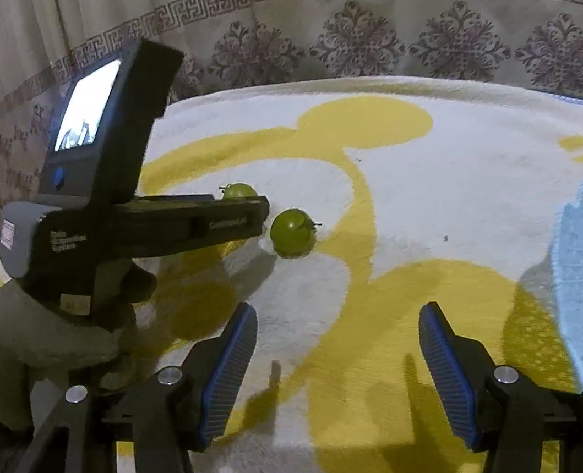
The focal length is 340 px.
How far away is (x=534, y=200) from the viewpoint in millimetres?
198

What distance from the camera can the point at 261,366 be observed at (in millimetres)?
173

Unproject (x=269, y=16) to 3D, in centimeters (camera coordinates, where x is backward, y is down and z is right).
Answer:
(-42.5, -32.4, -4.3)

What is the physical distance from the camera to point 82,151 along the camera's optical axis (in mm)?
123

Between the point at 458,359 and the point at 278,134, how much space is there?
1.010ft

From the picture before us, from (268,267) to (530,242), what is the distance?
174 millimetres

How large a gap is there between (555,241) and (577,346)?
0.052 metres

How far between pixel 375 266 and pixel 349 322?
0.042 metres

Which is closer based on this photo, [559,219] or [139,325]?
[559,219]

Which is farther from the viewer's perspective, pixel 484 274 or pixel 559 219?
pixel 484 274

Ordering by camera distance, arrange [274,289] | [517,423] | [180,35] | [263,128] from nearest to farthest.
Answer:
[517,423] → [274,289] → [263,128] → [180,35]

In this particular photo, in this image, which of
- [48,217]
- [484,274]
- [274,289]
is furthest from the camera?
[274,289]

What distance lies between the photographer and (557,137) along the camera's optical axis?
0.767 ft

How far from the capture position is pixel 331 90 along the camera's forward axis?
422 mm

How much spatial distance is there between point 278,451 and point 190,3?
60.5 centimetres

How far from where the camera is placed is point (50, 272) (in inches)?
4.23

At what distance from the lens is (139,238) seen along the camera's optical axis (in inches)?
5.36

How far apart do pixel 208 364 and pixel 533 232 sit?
208 mm

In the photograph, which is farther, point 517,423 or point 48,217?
point 48,217

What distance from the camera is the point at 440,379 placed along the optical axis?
8.9 centimetres

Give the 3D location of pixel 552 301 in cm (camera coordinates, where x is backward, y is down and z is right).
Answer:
(-14.4, 3.8, 14.3)

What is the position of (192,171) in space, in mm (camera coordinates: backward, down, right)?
(-330, -64, -102)

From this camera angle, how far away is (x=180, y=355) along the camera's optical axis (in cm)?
18.8
